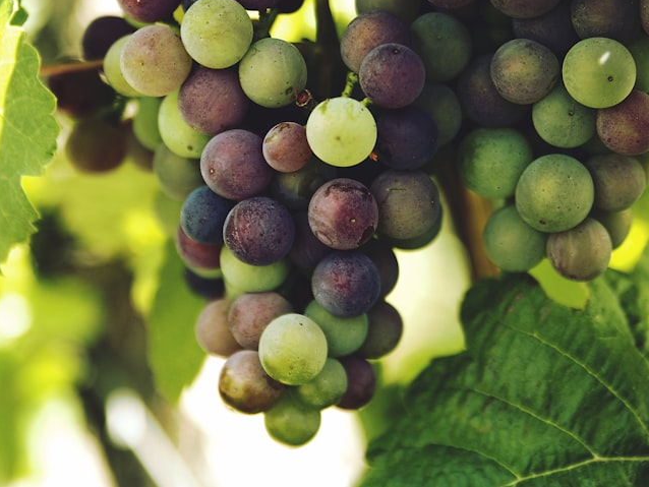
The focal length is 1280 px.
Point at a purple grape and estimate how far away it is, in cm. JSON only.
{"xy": [343, 214], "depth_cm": 24.0}
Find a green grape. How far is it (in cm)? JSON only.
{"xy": [598, 72], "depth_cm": 23.9}
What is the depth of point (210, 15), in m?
0.246
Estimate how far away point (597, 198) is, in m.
0.257
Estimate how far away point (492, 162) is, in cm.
25.8
